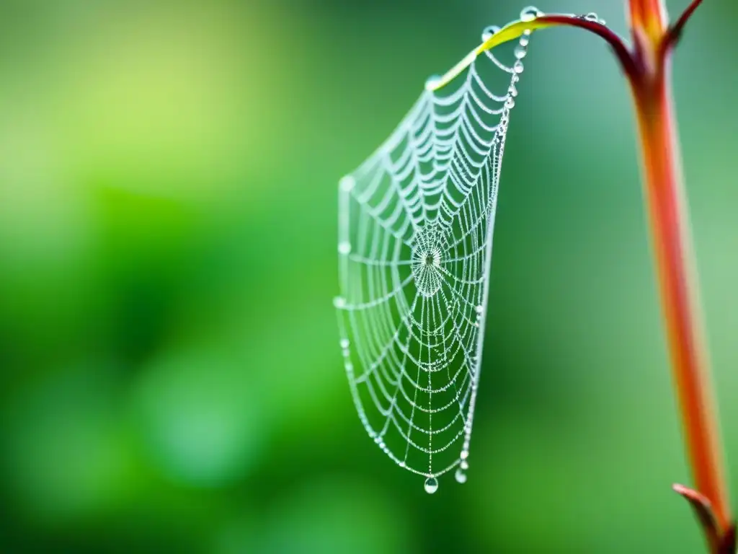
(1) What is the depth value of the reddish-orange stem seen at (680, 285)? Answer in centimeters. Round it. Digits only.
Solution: 20
